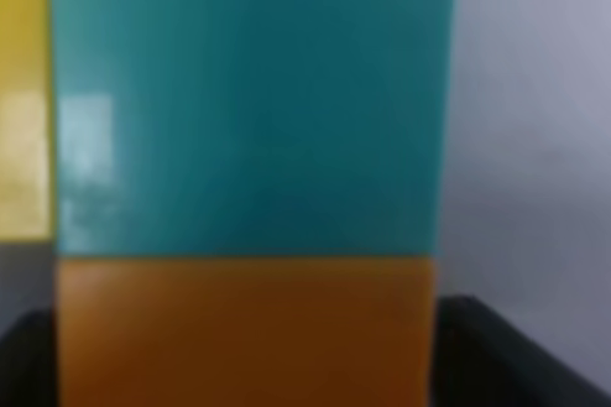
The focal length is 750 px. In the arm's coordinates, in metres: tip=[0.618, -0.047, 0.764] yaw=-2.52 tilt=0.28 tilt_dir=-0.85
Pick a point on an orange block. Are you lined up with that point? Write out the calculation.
Orange block: pixel (246, 349)
Going straight down, the gripper lands at: (233, 339)
Error right in the picture ≈ 0.001 m
Error up in the picture ≈ 0.008 m
Picture right, in the arm's axes = (cos(yaw), sin(yaw)) = (cos(-2.52), sin(-2.52)) = (-0.813, -0.582)
Picture up, in the arm's axes = (-sin(yaw), cos(yaw)) = (0.582, -0.813)
Move = error right * picture right + error up * picture up = 0.001 * (-0.813, -0.582) + 0.008 * (0.582, -0.813) = (0.004, -0.007) m
New position = tip + move = (0.618, -0.047) + (0.004, -0.007) = (0.622, -0.054) m
Distance to move = sqrt(0.004^2 + (-0.007)^2) = 0.008 m
Lined up (within 0.02 m)? 0.008 < 0.02, so yes
